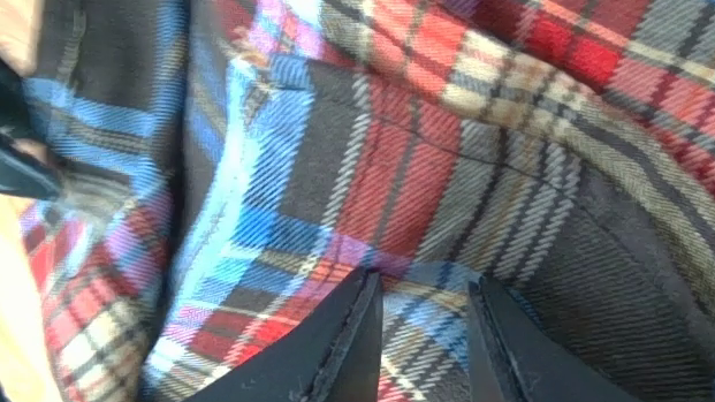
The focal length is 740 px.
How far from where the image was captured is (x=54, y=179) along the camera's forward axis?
0.683 feet

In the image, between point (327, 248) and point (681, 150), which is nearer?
point (681, 150)

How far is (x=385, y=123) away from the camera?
13.1 cm

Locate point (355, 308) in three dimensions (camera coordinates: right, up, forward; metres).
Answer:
(0.000, -0.017, 0.121)

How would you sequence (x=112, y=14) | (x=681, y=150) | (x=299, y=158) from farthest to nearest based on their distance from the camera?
(x=112, y=14) > (x=299, y=158) > (x=681, y=150)

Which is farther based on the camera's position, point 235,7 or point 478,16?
point 235,7

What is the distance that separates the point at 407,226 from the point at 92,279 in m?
0.110

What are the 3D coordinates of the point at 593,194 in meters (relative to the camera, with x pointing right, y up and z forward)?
(0.041, 0.001, 0.124)

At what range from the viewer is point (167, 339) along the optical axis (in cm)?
19.3

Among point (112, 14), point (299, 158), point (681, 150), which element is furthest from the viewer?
point (112, 14)

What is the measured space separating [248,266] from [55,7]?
0.294ft

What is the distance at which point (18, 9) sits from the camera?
31.7 cm

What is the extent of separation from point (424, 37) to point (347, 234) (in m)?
0.040

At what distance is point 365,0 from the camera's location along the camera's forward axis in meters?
0.128

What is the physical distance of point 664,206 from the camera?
0.117 meters

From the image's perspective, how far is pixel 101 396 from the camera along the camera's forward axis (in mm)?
205

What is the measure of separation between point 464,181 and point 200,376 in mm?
89

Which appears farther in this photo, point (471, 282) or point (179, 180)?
point (179, 180)

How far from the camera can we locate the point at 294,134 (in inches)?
5.47

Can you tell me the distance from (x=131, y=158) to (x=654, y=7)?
138mm

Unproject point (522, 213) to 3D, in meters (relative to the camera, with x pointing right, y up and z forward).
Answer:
(0.030, -0.002, 0.131)

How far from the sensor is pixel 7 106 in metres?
0.208

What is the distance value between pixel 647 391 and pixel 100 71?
15.1 cm
